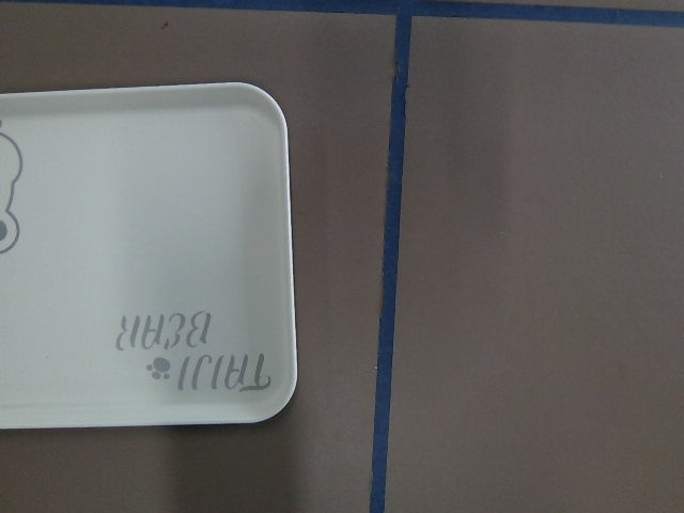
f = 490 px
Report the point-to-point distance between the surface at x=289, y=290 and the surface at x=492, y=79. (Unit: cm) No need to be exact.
Approximately 20 centimetres
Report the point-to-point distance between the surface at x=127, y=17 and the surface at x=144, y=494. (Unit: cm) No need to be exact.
Approximately 33 centimetres
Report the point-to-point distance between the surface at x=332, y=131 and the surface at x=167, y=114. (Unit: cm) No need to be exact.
Approximately 11 centimetres
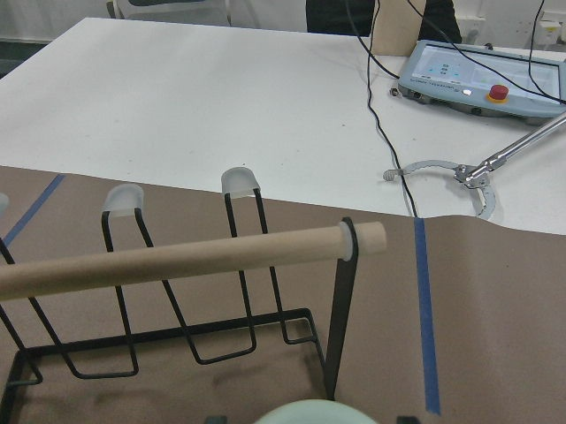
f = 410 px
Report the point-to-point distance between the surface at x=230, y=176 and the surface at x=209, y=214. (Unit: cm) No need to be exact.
Approximately 20 centimetres
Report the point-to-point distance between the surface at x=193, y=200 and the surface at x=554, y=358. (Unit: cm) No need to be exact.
Approximately 36 centimetres
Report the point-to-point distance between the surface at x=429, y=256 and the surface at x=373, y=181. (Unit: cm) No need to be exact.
Approximately 25 centimetres
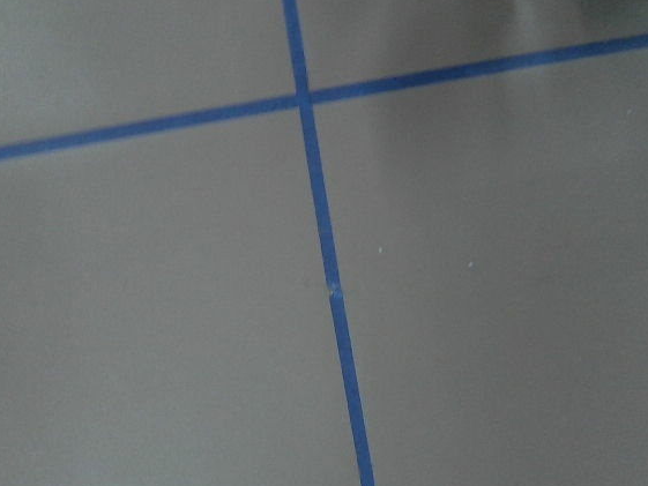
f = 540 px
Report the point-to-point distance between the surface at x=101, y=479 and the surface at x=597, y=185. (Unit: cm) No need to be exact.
Approximately 42 centimetres
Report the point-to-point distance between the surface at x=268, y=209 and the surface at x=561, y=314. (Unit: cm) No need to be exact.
Approximately 23 centimetres
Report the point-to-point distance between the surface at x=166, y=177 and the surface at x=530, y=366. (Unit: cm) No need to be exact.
Approximately 30 centimetres
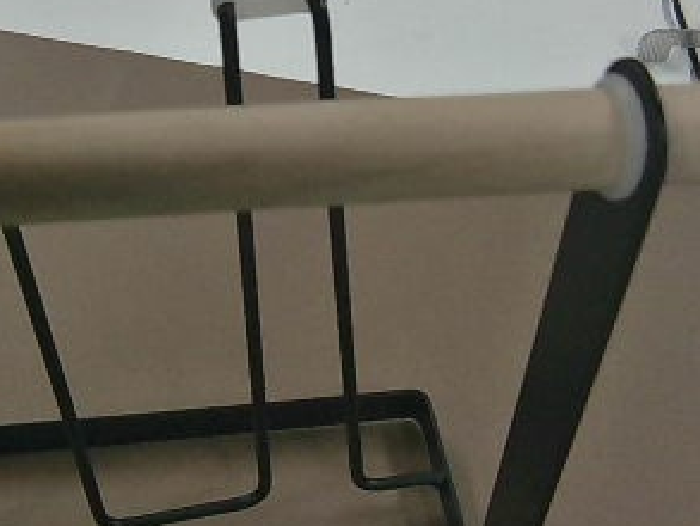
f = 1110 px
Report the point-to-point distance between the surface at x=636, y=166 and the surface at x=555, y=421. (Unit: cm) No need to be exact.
Approximately 6 centimetres
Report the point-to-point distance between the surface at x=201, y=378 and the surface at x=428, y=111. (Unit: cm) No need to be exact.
Approximately 20 centimetres
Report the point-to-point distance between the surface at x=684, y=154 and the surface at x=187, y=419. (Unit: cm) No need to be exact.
Approximately 20 centimetres
